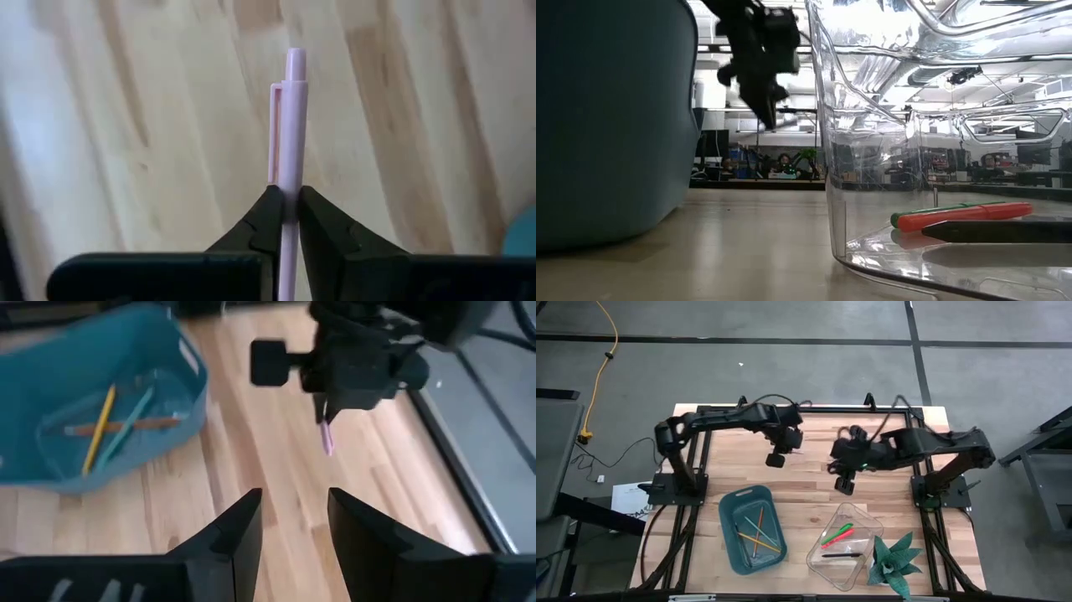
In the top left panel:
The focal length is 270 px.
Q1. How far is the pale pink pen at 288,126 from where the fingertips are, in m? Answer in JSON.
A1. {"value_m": 0.031}

